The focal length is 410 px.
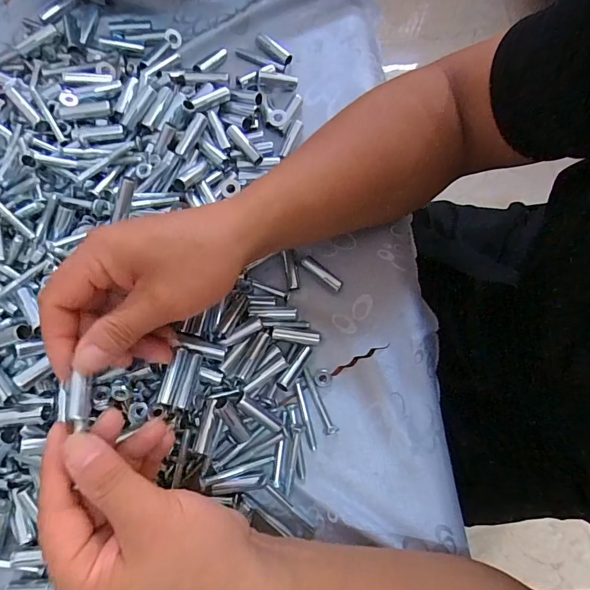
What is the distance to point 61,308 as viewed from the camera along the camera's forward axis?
0.23 meters

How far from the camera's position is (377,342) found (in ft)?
1.09

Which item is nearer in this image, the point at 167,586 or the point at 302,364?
the point at 167,586

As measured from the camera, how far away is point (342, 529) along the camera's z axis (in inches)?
11.97

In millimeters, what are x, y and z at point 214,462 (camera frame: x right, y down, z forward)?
(-61, 126, 308)

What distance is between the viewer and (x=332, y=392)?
323 mm

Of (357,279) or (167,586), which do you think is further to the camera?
(357,279)

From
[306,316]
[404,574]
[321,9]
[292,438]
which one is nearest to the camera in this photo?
[404,574]

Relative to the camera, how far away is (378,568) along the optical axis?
0.839 feet

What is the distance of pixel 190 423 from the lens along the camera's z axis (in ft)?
1.00

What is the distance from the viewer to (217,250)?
0.777 ft

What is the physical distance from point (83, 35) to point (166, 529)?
0.44 metres

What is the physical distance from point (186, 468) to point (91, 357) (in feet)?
0.40

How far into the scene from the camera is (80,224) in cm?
32.7

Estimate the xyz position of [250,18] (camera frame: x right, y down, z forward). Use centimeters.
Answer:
(-4.2, -26.2, 38.5)

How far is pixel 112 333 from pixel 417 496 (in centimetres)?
24.9

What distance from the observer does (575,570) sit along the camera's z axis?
95.4 centimetres

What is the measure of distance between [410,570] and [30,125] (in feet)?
1.42

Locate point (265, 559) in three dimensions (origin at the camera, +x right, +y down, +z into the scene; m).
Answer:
(-0.017, 0.148, 0.228)

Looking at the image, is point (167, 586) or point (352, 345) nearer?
point (167, 586)

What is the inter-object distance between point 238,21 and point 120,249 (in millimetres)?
286

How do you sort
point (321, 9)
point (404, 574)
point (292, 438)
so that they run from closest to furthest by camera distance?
point (404, 574) → point (292, 438) → point (321, 9)

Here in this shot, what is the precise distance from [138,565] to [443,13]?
64.42 inches
